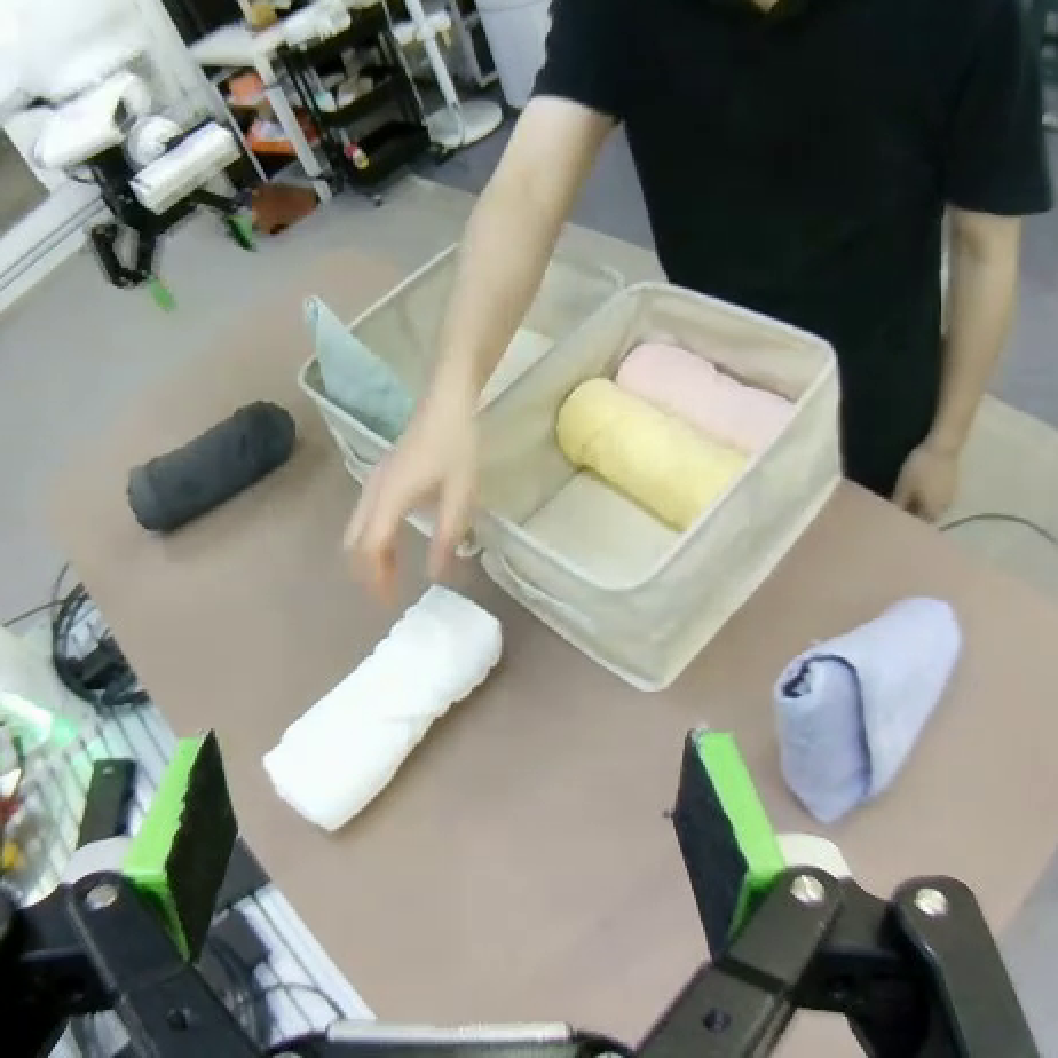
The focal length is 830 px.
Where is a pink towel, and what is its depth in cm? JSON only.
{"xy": [738, 415], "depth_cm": 67.2}
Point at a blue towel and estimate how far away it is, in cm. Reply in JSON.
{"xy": [859, 697], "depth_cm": 43.6}
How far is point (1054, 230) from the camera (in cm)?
188.9
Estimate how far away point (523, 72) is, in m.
3.060
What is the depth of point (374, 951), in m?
0.585
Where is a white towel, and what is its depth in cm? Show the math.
Position in the image: (340, 754)
Endpoints: (289, 804), (482, 612)
Size in pixels = √((482 − 289)² + (804 − 612)²) = 272 px
True size ≈ 21.4 cm
Distance = focal length × true size / size in pixels = 830 × 21.4 / 272 = 65.3 cm
